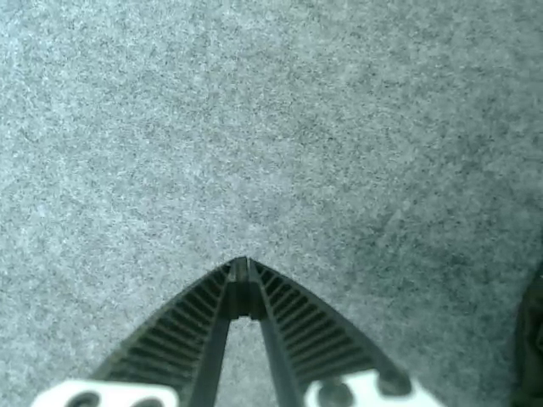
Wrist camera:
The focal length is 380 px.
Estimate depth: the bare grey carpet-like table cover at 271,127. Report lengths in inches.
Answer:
I'd say 8.8 in.
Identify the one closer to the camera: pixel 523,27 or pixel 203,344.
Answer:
Looks like pixel 203,344.
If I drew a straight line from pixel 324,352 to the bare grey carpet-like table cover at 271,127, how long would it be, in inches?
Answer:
The distance is about 6.2 in.
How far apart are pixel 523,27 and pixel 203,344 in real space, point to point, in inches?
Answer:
It comes to 9.5 in.
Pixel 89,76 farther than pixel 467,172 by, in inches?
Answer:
That's about 1.2 in.
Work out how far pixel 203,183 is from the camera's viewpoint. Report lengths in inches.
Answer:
Looks like 8.9 in.
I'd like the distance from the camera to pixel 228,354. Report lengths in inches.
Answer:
It's 8.4 in away.
